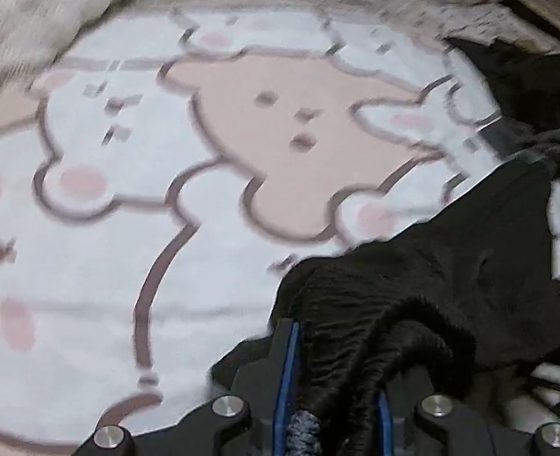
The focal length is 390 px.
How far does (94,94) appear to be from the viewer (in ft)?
1.403

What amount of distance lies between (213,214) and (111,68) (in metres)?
0.287

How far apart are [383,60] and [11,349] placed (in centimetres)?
66.4

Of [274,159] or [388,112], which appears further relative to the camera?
[388,112]

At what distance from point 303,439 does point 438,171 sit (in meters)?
0.442

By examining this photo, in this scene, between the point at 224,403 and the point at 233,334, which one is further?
the point at 233,334

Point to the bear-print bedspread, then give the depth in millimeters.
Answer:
(129, 254), 314 millimeters

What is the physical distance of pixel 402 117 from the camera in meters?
0.519

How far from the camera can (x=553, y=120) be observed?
0.516 metres

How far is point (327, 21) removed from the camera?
2.205 feet

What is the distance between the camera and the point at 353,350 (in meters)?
0.098

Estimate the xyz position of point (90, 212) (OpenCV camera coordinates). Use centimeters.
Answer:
(-17.7, -1.4, 33.1)

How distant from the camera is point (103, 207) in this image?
337 millimetres

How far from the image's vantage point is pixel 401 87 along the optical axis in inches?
22.52

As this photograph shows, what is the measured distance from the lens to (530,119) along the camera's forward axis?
0.551 m

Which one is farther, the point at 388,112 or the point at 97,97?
the point at 388,112

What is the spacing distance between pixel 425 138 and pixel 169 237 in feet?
1.184

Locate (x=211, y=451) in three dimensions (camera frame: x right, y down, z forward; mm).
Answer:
(-14, 42, 64)

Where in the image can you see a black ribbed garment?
(460,280)
